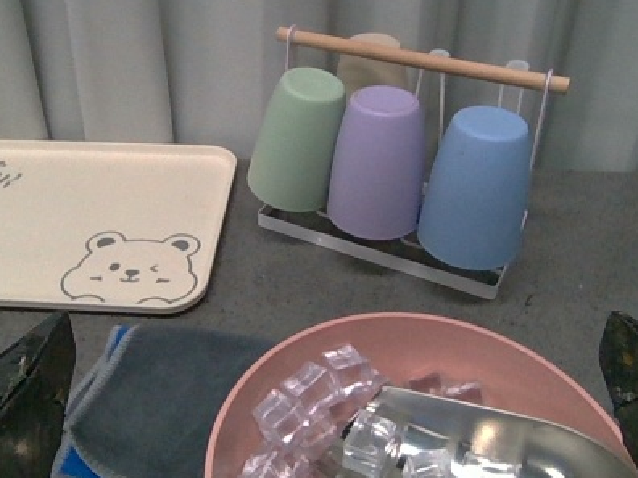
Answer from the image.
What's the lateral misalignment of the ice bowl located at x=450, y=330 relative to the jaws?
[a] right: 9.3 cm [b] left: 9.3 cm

[a]

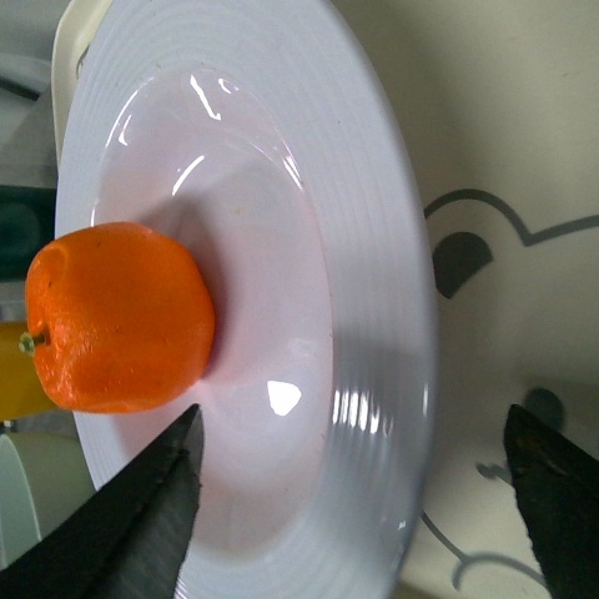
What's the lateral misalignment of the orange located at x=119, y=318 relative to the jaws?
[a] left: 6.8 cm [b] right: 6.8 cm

[a]

